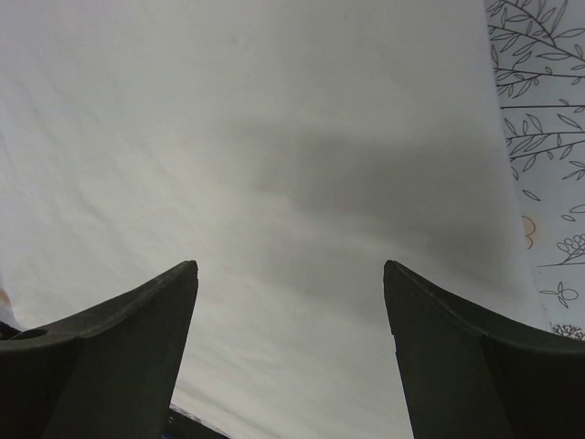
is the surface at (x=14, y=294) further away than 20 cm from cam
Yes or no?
yes
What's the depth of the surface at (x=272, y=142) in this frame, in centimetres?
Around 17.4 cm.
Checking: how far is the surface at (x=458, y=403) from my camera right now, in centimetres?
The surface at (x=458, y=403) sits about 8.2 cm away.
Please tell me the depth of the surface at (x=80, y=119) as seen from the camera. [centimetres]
It's about 22.8 cm away.
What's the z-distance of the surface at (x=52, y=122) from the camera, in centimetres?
About 24.2 cm from the camera.
